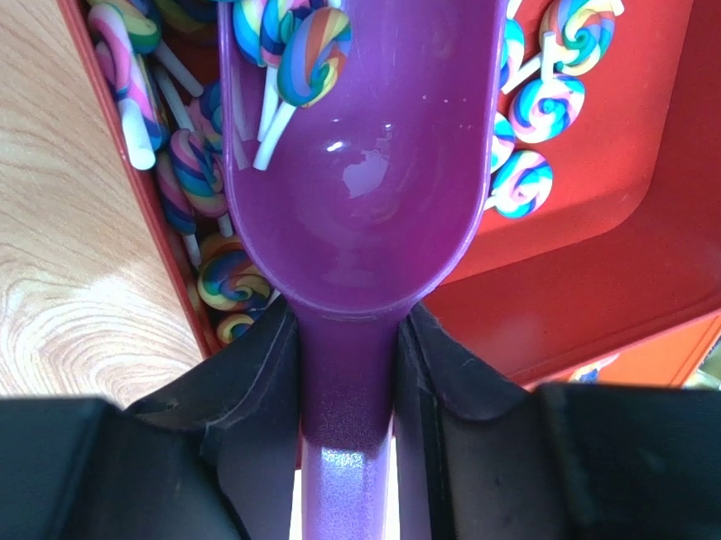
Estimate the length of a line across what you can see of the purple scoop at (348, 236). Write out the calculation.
Actual size ~ 4.7 cm
Edges: (237, 228), (467, 246)
Size in the image = sqrt((467 - 237)**2 + (246 - 228)**2) = 231 px
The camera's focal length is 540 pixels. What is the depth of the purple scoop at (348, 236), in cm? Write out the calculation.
Depth = focal length * actual size / size in the image = 540 * 4.7 / 231 = 11.0 cm
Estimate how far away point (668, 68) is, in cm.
19.4
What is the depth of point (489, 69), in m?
0.110
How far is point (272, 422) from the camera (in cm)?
8.2
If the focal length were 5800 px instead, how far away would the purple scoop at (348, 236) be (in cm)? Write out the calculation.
Depth = focal length * actual size / size in the image = 5800 * 4.7 / 231 = 118.0 cm
